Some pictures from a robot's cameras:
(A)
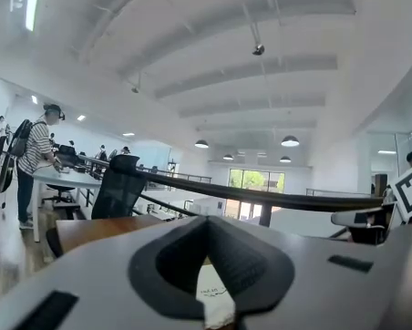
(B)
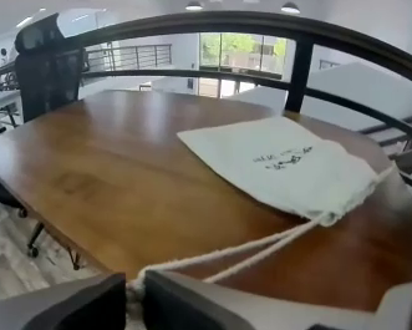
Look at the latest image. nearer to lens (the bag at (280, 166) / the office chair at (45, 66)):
bag
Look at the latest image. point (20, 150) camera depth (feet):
0.9
